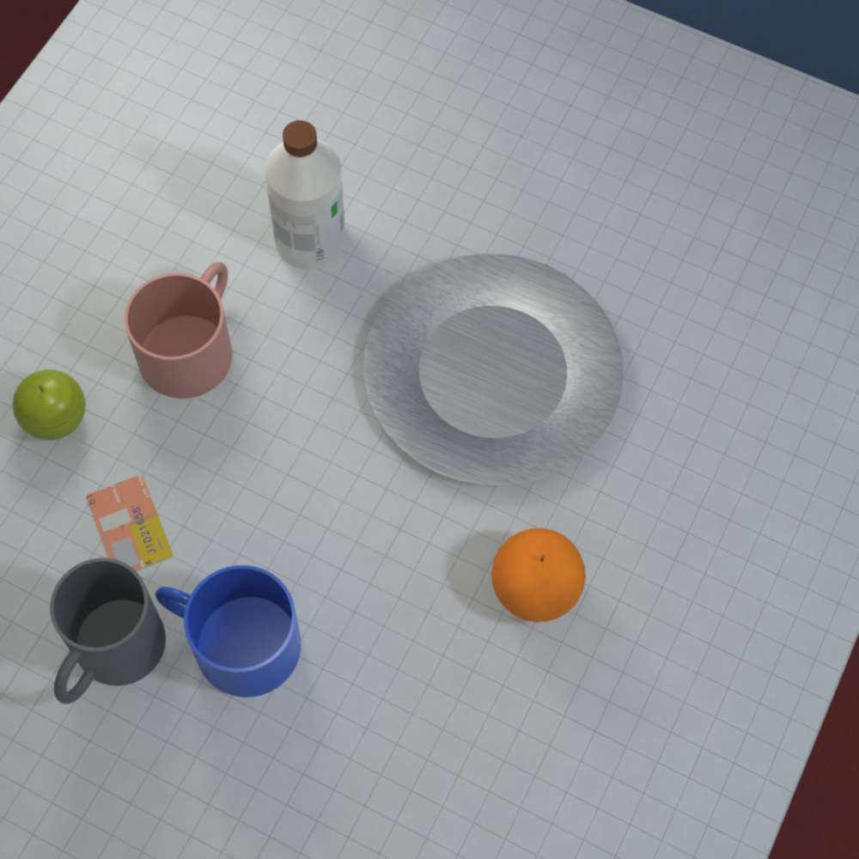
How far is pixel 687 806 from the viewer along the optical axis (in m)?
1.285

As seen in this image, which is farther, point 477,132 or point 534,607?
point 477,132

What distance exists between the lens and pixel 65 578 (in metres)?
1.250

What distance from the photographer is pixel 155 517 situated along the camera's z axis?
1383mm

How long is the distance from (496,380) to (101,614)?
41.9 centimetres

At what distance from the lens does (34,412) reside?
1365 millimetres

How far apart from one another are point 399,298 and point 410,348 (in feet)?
0.170

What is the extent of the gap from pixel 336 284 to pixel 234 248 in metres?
0.108

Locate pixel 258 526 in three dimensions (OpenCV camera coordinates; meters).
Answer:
(-0.153, 0.087, 1.382)

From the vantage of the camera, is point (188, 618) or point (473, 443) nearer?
point (188, 618)

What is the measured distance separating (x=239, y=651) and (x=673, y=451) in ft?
1.430

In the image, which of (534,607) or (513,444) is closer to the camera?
(534,607)

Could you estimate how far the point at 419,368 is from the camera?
144.6 centimetres

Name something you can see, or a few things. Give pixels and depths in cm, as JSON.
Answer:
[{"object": "bottle", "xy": [306, 198], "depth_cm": 138.3}, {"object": "mug", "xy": [180, 330], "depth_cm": 145.9}]

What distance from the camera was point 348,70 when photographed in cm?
159.4

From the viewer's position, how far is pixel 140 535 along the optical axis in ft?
4.513

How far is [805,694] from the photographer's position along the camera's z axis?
4.351 ft

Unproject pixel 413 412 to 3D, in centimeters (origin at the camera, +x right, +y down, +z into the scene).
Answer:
(-1.5, -1.5, 142.1)
